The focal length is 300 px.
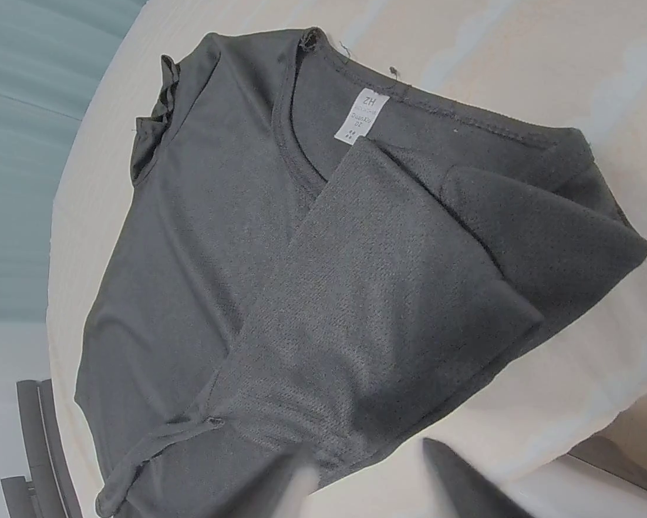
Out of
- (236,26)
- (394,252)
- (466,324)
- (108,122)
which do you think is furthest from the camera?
(108,122)

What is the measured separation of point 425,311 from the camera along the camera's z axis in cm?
11.0

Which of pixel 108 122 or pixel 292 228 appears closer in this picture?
pixel 292 228

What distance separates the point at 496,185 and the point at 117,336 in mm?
387

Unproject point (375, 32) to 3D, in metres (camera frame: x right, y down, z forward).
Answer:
(0.028, -0.140, 0.162)

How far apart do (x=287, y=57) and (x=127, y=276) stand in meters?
0.269

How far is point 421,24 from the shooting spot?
5.63 inches

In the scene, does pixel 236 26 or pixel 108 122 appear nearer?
pixel 236 26

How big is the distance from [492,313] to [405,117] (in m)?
0.099

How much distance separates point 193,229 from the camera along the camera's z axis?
228 millimetres

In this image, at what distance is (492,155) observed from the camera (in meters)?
0.109

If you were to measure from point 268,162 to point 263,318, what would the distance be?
0.096 metres

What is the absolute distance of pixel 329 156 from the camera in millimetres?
162

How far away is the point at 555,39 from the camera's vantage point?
9.7 cm

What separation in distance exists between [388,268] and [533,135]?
0.081 meters

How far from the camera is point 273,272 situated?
16.8cm

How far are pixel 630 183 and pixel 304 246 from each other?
5.71 inches

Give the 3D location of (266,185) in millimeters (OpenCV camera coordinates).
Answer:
(-35, -45, 184)

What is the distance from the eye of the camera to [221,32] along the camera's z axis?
287mm

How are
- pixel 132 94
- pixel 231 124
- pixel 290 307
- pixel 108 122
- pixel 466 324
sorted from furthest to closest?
pixel 108 122, pixel 132 94, pixel 231 124, pixel 290 307, pixel 466 324

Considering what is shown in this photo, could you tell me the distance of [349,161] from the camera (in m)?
0.150

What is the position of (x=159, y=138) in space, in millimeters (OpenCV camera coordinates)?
(-179, -133, 306)
